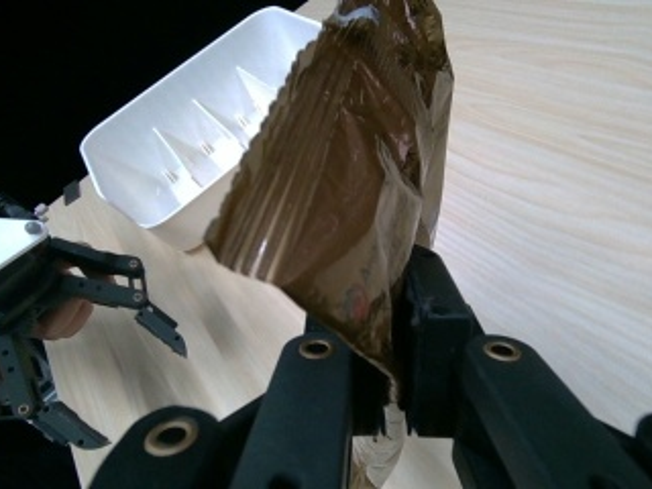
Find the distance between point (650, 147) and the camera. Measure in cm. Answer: 28.6
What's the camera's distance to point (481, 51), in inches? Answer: 16.6
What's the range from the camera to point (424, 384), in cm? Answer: 7.6
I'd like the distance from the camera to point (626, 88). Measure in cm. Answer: 32.4
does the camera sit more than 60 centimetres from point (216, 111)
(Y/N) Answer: N
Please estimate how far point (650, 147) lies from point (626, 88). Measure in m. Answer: 0.066
